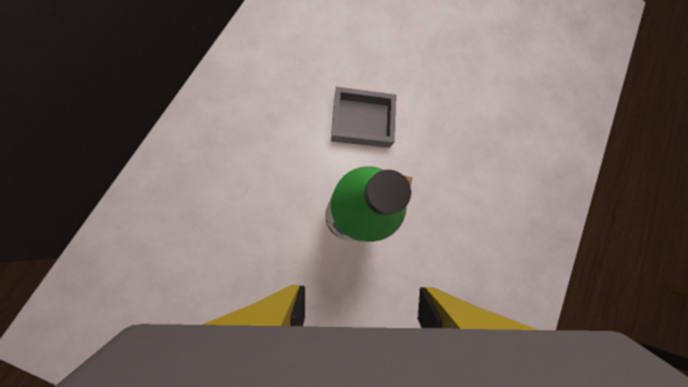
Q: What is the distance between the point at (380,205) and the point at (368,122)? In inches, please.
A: 9.8
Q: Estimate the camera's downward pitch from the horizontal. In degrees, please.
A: 78
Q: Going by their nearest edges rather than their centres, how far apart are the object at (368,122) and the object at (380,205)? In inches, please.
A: 2.9
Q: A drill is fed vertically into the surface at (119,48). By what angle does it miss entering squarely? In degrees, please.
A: 90
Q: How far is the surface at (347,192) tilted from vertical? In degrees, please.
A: 29
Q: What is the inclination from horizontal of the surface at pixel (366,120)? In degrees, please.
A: 0
